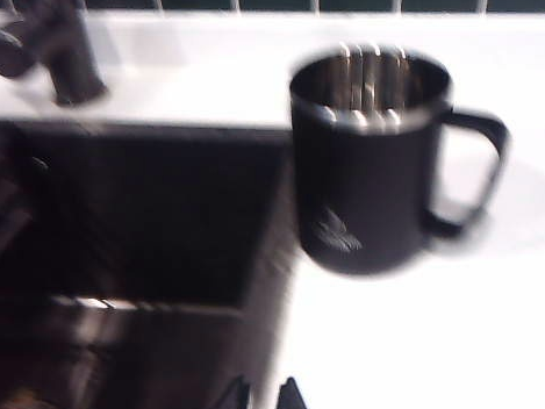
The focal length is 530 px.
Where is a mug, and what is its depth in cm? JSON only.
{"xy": [367, 160], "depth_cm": 25.3}
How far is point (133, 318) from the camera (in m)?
0.531
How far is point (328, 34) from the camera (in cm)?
50.2
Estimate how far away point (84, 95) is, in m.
0.485
